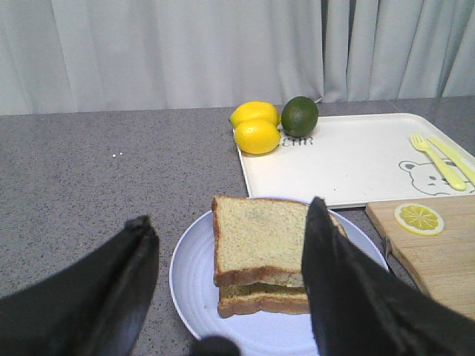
Question: From the gripper camera's point of view, where exactly is the yellow lemon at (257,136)? Please answer with x, y, z in centimeters using the axes x right, y down, z forward.
Answer: (3.2, -4.0, 58.5)

Question: how far is the thick bread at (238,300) from the camera along each axis (x right, y down, z forward)? give three numbers in centimeters.
Answer: (0.0, 13.3, 35.2)

